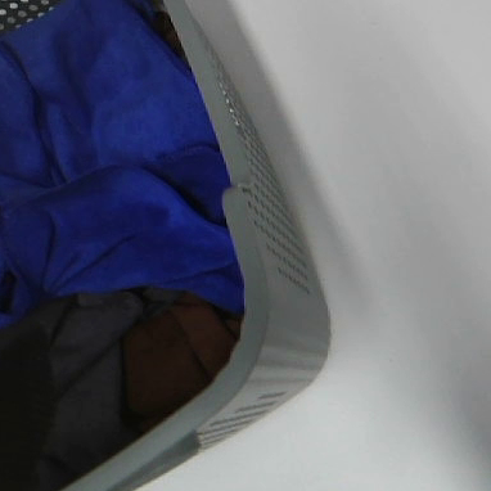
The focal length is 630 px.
1. How far forward of the tool tip is the brown cloth located at (176, 351), along the tool axis in cm? A rough figure will do. Tell me briefly.
24 cm from the fingertips.
2. How long is a straight line from the fingertips to the blue towel located at (71, 139) in cm? A rough figure will do. Tell me briefly.
37 cm in a straight line.
3. Quick one: lateral offset from the jaws to the brown cloth located at (176, 351) in cm? A rough figure will do. Tell me briefly.
For the brown cloth located at (176, 351): 8 cm left.
